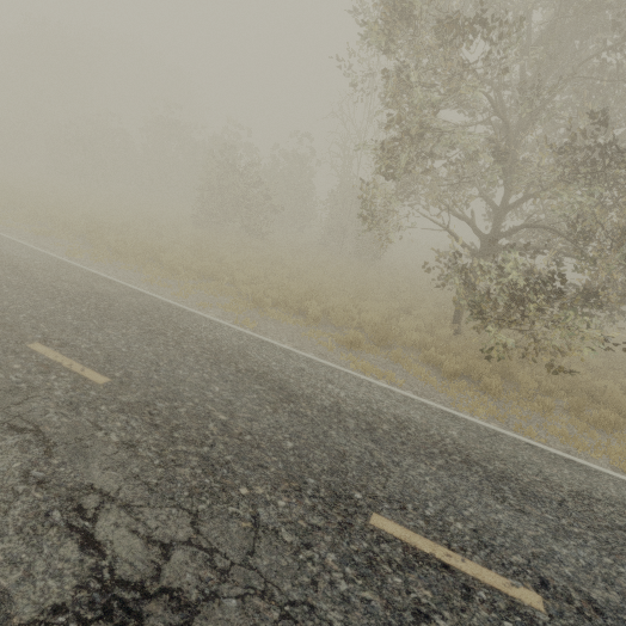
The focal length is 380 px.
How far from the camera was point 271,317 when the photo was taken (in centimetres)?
1053

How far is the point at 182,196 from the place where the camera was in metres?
31.5

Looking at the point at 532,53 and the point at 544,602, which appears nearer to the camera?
the point at 544,602

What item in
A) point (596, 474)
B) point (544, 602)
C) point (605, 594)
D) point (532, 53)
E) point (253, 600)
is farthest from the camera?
point (532, 53)

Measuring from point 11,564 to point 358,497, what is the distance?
326 centimetres

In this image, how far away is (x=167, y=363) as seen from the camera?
21.5ft

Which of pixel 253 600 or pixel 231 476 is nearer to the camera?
pixel 253 600

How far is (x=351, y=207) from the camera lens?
885 inches

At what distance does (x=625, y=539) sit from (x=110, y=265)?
1317 cm

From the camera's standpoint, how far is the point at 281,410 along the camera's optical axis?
596cm

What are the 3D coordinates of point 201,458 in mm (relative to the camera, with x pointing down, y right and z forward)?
(1715, -1319, 4640)

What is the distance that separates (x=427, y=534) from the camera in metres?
4.26

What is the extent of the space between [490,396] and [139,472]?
7.55 metres

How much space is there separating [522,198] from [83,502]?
39.3 ft

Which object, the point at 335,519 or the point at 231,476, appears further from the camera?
the point at 231,476

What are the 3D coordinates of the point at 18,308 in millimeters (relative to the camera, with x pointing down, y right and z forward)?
(-91, -5471, 7265)

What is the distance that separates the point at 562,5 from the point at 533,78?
171 centimetres

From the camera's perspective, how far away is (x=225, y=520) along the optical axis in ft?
12.9

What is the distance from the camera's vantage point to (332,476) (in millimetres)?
4816

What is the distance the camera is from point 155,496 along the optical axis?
4.02 metres

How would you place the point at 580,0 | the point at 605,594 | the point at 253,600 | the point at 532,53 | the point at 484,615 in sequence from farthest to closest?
1. the point at 532,53
2. the point at 580,0
3. the point at 605,594
4. the point at 484,615
5. the point at 253,600

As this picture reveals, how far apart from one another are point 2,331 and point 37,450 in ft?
10.5

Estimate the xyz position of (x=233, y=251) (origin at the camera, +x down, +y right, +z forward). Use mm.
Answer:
(-2857, -3634, 17604)
